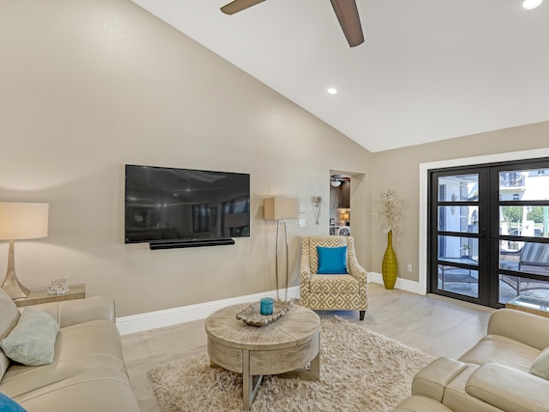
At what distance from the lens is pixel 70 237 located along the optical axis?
3125 mm

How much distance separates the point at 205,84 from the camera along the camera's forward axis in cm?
386

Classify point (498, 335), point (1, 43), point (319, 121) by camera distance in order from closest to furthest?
1. point (498, 335)
2. point (1, 43)
3. point (319, 121)

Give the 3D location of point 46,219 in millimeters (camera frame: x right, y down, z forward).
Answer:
(-1921, 114, 2692)

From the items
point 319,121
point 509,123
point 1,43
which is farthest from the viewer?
point 319,121

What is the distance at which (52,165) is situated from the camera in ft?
10.0

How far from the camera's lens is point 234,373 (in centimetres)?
248

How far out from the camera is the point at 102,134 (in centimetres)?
326

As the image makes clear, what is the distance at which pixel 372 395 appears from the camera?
2.17 meters

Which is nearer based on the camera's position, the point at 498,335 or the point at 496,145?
the point at 498,335

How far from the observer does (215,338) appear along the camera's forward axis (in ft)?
7.09

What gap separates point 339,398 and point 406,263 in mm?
3382

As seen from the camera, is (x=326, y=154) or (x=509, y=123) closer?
(x=509, y=123)

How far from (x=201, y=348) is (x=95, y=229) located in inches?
63.6

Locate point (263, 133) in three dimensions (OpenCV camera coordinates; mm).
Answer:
(-141, -1003, 4301)

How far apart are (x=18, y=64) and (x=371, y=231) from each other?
5.16 meters

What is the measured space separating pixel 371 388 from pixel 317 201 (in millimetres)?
2942

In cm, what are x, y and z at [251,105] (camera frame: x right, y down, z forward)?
(-31, -136, 420)

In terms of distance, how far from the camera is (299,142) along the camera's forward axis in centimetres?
465

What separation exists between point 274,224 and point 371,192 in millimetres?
2188

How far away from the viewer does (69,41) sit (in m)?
3.11

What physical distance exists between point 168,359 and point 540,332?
284cm

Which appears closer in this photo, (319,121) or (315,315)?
(315,315)
